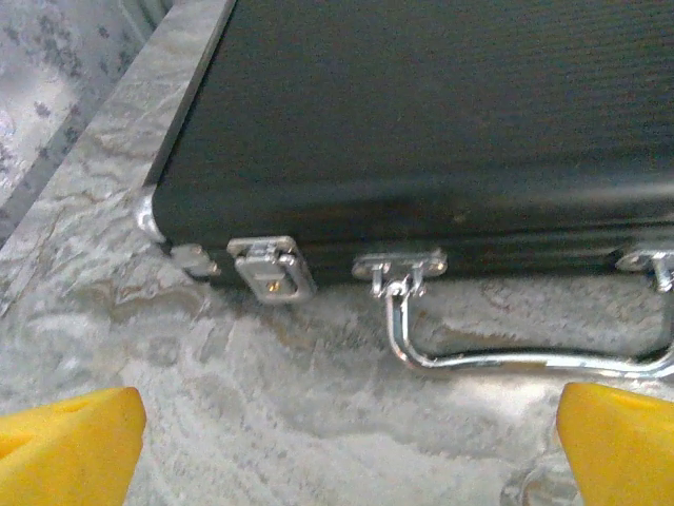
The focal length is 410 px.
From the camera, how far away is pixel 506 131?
136 millimetres

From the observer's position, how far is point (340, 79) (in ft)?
0.561

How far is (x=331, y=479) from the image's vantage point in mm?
150

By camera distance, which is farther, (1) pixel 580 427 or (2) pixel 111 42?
(2) pixel 111 42

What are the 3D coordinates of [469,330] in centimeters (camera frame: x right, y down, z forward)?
(5.2, 3.1, 16.9)

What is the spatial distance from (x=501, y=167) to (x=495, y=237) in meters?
0.024

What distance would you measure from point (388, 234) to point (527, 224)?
0.148 ft

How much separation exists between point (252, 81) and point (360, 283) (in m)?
0.102

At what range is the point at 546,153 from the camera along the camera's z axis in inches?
5.03

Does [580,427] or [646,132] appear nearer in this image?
[580,427]

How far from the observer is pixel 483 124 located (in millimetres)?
140

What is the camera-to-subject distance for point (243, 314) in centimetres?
19.7

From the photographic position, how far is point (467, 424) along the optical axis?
0.495 ft

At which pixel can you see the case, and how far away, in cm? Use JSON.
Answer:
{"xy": [442, 127], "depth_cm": 14.3}

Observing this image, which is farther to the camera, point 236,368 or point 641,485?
point 236,368

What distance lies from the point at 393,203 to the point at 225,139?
0.250 feet

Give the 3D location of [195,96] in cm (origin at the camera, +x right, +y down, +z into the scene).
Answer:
(-6.7, -7.2, 18.9)

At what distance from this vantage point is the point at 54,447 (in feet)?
0.221
